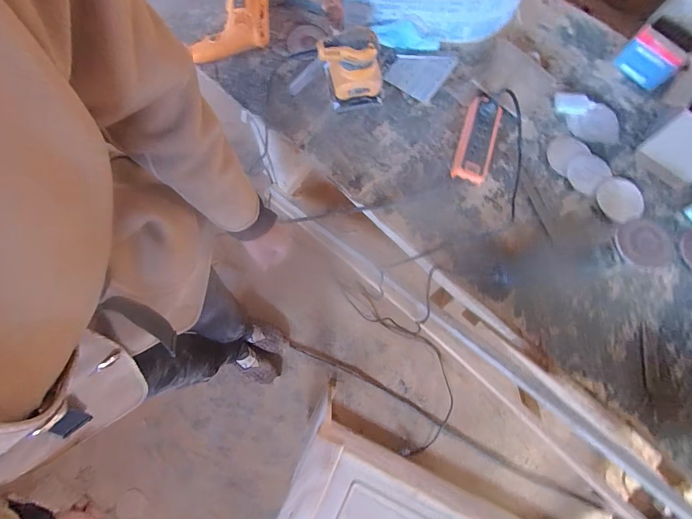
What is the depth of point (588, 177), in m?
0.758
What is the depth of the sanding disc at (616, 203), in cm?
73.0
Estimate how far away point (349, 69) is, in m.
0.678
